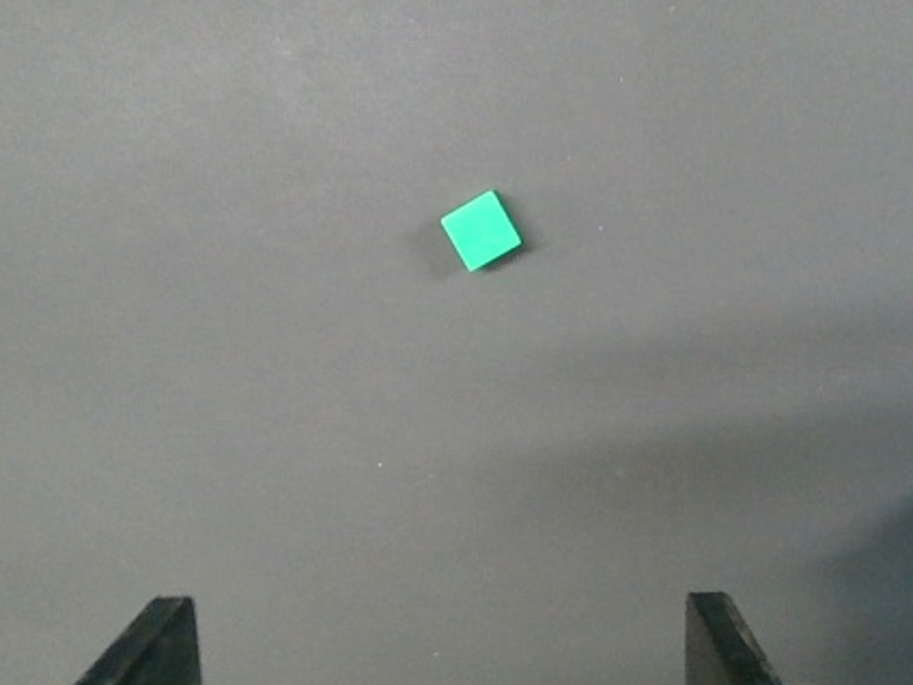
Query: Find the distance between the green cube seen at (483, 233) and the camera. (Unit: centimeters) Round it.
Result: 51
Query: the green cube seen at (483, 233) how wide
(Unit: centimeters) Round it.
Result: 4
